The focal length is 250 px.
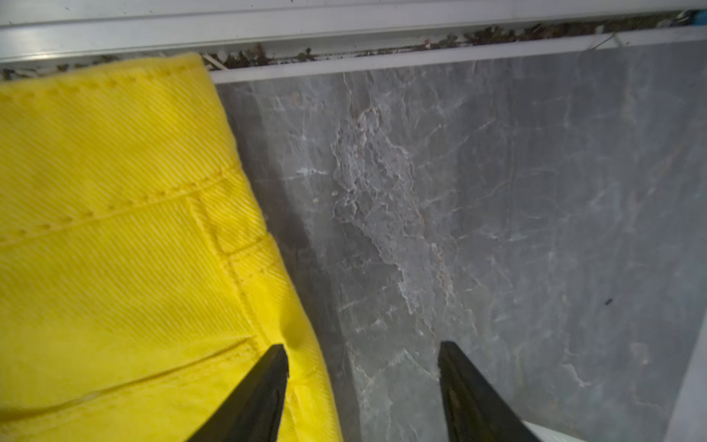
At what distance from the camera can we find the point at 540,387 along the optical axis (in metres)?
0.17

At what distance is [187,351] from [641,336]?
0.30 meters

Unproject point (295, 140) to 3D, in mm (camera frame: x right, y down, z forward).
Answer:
(-24, -29, 98)

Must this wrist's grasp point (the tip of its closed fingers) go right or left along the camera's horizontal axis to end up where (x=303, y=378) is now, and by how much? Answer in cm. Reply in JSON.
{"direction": "left", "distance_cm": 2.2}

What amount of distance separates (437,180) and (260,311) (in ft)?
0.30

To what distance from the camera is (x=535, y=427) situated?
0.579ft

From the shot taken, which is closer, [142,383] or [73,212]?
[73,212]

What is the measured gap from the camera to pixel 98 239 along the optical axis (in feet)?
0.26

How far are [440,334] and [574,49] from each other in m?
0.15

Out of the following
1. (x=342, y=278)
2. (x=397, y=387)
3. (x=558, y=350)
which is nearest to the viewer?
(x=342, y=278)

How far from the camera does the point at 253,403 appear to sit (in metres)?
0.07

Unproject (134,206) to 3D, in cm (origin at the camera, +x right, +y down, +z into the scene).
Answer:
(-7.1, -0.3, 7.9)

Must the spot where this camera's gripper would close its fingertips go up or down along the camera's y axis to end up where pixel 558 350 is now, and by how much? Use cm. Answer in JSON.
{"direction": "down", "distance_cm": 3.3}

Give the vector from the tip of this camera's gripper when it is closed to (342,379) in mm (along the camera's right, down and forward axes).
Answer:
(-7, 30, 37)

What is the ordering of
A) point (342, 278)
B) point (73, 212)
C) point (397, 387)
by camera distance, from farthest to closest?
point (397, 387), point (342, 278), point (73, 212)

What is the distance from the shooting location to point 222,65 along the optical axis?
0.307ft

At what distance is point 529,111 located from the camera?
0.391 ft

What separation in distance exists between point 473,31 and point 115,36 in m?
0.14

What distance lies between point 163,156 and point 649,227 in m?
0.26

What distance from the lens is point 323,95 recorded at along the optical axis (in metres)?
0.10

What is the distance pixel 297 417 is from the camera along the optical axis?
114 mm

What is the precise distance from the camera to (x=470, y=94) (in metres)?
0.11

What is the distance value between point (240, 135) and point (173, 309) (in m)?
0.06

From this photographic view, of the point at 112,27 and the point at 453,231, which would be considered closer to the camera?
the point at 112,27

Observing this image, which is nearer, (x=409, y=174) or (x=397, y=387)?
(x=409, y=174)

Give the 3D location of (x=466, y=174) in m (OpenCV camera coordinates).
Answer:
(0.053, -0.020, 0.119)

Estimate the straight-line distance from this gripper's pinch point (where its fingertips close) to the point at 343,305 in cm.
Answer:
2.8
